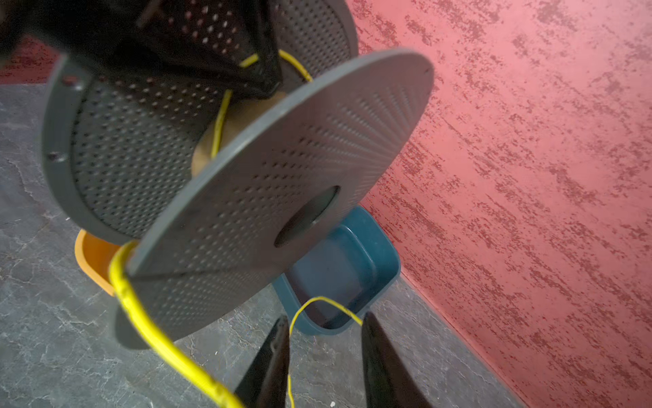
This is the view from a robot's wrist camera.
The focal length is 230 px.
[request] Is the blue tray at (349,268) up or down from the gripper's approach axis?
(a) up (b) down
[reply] b
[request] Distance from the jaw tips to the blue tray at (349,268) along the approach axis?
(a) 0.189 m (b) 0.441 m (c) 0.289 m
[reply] c
